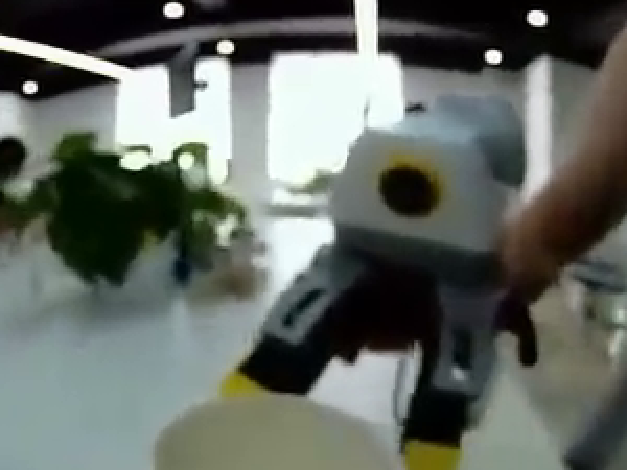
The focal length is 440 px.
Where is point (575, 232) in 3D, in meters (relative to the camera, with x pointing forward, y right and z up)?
(0.254, 0.170, 0.011)

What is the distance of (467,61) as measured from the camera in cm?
522.4

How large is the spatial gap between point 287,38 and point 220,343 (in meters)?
5.482

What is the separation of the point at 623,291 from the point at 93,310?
2922 mm

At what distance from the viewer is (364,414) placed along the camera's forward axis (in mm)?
394

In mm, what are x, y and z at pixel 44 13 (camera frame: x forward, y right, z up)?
(3640, -2616, 2520)

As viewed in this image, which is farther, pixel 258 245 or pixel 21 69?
pixel 21 69

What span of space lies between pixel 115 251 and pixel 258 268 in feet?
0.851

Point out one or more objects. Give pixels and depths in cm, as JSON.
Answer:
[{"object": "potted plant", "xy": [120, 212], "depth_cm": 62.3}]

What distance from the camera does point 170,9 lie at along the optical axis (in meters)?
3.791

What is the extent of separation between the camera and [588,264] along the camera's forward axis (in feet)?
8.104

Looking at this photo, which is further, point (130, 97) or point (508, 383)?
point (130, 97)

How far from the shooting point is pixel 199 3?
416.8cm

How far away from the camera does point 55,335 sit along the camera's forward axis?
0.563 meters

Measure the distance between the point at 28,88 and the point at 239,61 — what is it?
3.146m

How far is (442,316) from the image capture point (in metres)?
0.194

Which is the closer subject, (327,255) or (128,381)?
(327,255)

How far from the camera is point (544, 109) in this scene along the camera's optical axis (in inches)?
174.50
